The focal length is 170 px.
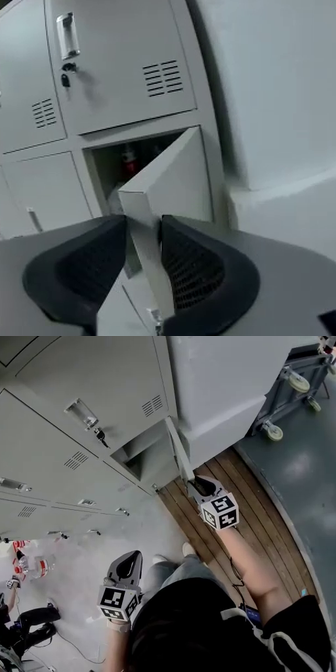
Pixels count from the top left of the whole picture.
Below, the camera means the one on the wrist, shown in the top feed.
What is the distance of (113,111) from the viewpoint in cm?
30.0

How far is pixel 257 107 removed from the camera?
0.838 feet

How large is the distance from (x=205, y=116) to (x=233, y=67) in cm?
10.3

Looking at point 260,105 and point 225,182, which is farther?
point 225,182

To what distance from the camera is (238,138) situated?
294 millimetres

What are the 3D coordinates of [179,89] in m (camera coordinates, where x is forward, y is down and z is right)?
(0.290, -0.146, 0.023)

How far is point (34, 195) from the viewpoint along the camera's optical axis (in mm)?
399

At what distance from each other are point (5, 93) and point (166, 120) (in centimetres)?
45.5

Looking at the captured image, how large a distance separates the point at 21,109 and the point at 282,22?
60.9cm

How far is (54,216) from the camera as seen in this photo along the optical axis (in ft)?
1.369

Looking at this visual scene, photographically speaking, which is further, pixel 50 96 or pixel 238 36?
pixel 50 96

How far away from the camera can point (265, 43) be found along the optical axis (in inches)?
8.42

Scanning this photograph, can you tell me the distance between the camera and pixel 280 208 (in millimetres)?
282

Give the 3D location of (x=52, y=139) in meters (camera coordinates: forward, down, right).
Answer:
(0.337, -0.059, -0.275)

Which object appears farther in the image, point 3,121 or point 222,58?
point 3,121

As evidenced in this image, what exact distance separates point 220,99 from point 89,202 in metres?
0.380

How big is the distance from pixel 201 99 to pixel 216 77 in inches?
2.27

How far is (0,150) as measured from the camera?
358mm

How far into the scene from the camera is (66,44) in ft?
0.811

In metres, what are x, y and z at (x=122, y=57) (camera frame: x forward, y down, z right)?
(0.265, -0.209, -0.084)

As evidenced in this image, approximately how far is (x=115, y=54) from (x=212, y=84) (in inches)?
8.33
